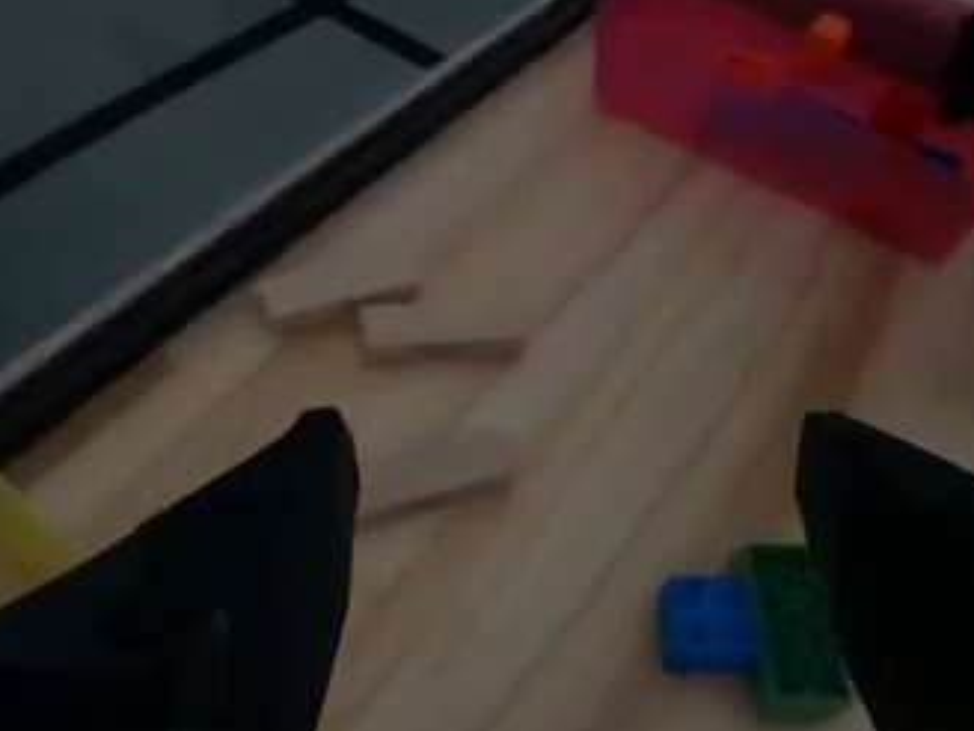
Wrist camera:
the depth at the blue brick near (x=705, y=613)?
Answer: 37.1 cm
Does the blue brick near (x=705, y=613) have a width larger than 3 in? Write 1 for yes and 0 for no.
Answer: 0
